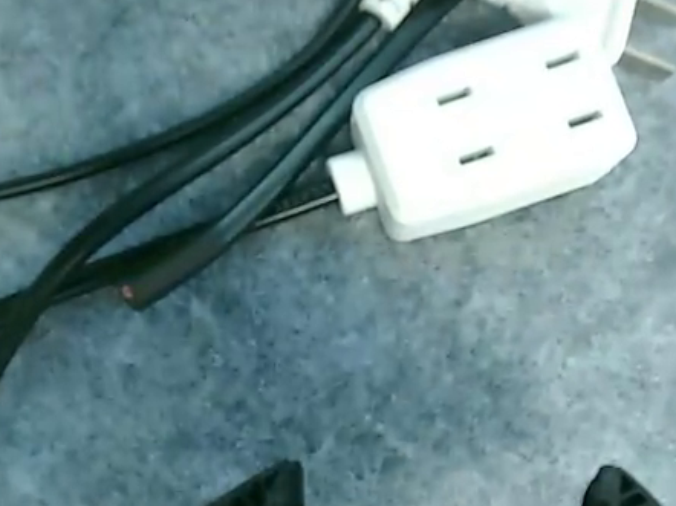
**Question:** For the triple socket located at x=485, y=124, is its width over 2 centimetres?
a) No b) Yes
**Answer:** b

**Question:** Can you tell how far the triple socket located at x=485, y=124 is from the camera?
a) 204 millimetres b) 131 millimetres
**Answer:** b

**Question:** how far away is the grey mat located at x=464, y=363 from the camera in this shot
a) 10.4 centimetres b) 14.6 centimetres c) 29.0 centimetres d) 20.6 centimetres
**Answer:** b

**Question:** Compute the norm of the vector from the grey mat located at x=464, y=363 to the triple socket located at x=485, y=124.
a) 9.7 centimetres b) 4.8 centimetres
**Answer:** b

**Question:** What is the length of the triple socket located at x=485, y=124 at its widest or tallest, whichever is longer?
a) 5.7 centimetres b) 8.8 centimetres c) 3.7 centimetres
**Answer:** a

